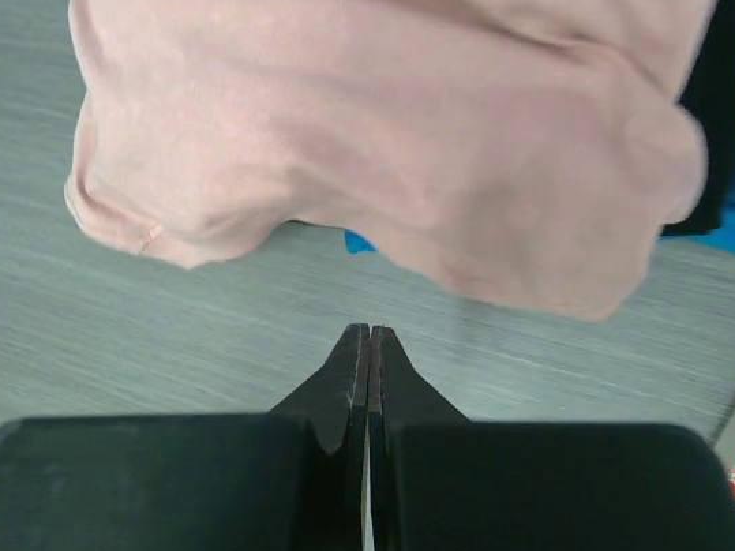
Out of the spot at pixel <443, 494> and the spot at pixel <262, 190>, which is closer in?
The spot at pixel <443, 494>

Give me the range from the camera to the spot at pixel <528, 344>. Answer in cm. Say it as you would aloud.
Twenty-five centimetres

Find which of the spot at pixel <194, 169> and the spot at pixel <554, 348> lies farther from the camera.
The spot at pixel <554, 348>

depth from camera for the spot at pixel <177, 310>
Answer in cm. Say it as you would aloud.
Thirty centimetres

